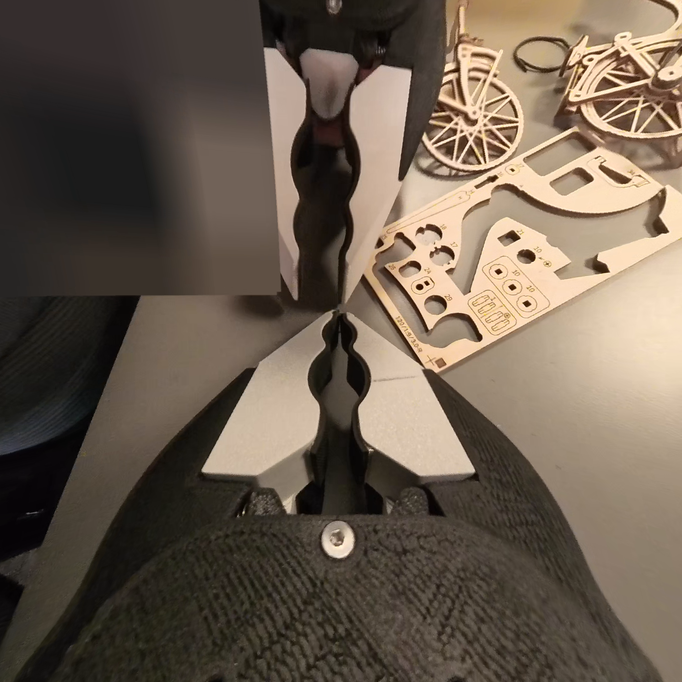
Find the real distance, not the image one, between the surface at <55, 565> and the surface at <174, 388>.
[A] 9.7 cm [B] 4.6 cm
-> [A] 9.7 cm
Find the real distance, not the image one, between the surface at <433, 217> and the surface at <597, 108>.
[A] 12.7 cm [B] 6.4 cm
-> [A] 12.7 cm
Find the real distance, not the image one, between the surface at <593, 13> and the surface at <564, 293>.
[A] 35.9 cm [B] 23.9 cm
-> [B] 23.9 cm
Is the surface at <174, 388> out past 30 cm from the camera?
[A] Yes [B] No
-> [B] No
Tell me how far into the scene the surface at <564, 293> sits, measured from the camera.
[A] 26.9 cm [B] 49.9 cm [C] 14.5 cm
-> [C] 14.5 cm
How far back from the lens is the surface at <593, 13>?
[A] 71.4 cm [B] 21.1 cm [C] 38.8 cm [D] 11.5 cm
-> [B] 21.1 cm
